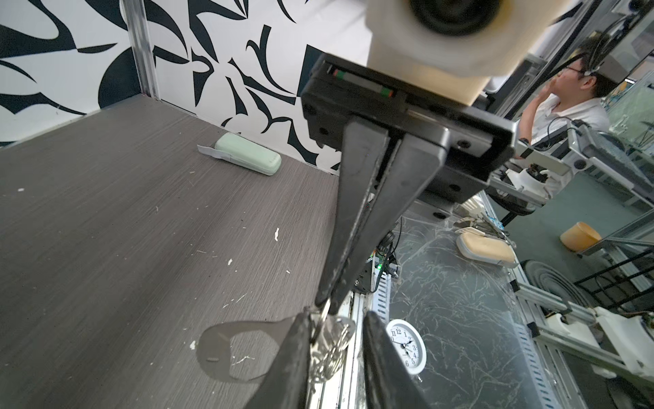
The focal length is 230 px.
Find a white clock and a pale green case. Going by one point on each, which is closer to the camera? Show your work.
White clock: at (405, 337), depth ~ 41.1 cm
Pale green case: at (235, 149), depth ~ 61.5 cm
Comparison: 41.1 < 61.5
Answer: white clock
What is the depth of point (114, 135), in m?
0.568
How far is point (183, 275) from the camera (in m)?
0.405
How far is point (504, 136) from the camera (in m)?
0.103
